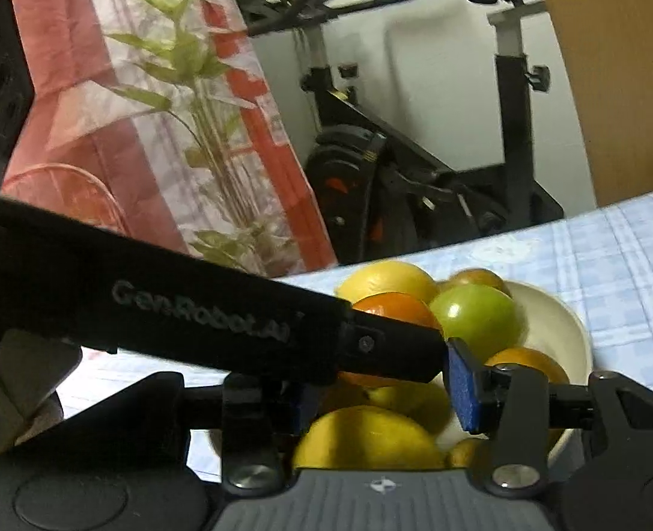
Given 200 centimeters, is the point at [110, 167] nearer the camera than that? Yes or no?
Yes
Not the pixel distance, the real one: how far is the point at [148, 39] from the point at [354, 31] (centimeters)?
66.5 centimeters
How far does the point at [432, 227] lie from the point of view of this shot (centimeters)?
113.4 centimeters
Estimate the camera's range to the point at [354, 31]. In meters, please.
1.285 meters
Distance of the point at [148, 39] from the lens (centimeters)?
92.0 centimeters
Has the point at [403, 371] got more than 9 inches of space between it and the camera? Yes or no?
No
